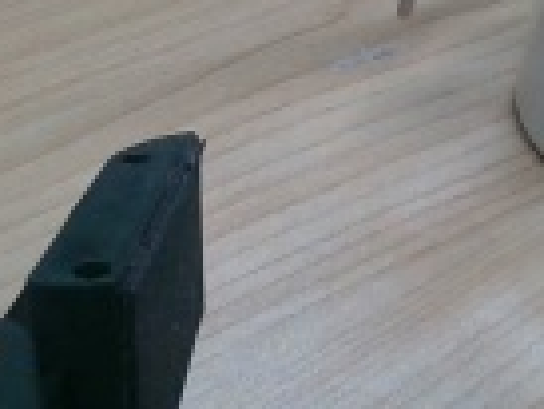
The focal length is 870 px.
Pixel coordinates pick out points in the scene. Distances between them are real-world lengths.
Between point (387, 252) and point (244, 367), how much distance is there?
0.04 m

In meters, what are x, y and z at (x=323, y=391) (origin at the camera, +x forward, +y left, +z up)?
(0.156, -0.009, -0.033)

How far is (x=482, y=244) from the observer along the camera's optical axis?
0.18 meters

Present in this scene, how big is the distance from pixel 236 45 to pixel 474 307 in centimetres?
9.9

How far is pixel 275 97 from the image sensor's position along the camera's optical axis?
213 millimetres

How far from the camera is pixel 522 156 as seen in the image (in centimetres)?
20.0

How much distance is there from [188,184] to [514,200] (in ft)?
0.37

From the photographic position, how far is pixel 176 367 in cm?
9.1

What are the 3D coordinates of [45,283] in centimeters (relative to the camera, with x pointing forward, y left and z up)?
(7.4, 1.9, -0.7)

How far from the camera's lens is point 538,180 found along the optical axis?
194 millimetres

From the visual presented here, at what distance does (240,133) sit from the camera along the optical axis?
20.3 centimetres

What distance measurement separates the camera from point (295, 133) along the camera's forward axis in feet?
0.67

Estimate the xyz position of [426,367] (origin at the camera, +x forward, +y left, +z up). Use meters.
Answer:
(0.159, -0.029, -0.030)

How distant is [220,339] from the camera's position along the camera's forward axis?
0.16 metres

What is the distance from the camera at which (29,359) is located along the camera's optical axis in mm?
69

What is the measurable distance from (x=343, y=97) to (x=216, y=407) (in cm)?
9.1

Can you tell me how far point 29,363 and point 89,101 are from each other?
0.15 meters

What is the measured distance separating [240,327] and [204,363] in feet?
0.03
